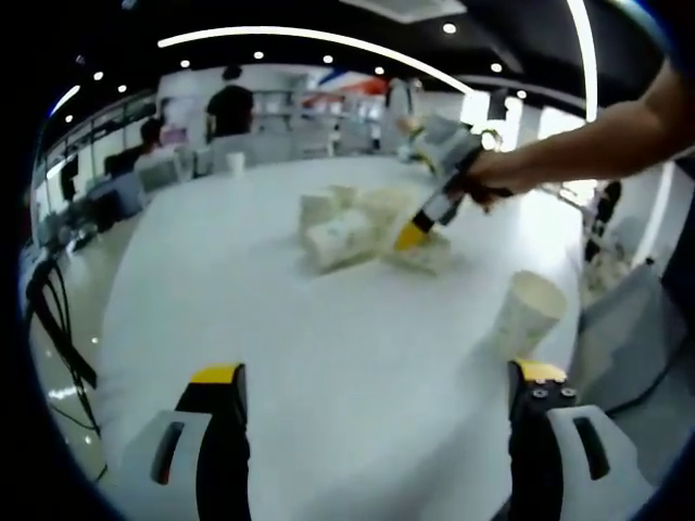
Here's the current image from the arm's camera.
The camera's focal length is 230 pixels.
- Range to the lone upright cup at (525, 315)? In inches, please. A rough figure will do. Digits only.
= 7
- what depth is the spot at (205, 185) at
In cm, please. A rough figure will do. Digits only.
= 65
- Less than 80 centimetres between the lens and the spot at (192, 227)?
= Yes.
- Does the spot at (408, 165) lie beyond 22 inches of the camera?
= Yes.
